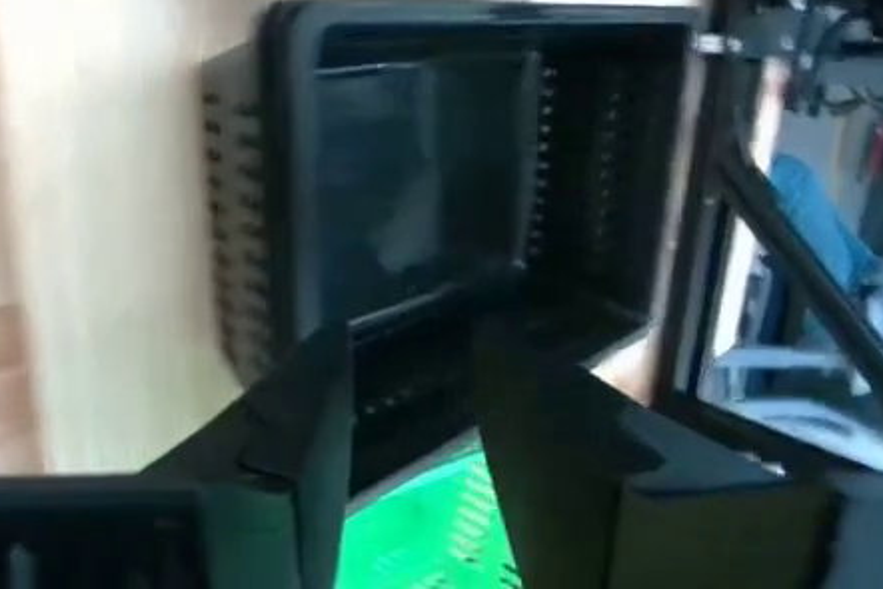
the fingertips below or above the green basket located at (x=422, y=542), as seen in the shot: above
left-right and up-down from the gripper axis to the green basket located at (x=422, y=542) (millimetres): right by 23, down by 181
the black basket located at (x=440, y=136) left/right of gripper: right
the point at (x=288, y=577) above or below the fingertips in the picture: below
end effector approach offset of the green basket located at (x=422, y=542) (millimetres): 137
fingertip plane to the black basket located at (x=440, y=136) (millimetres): 133
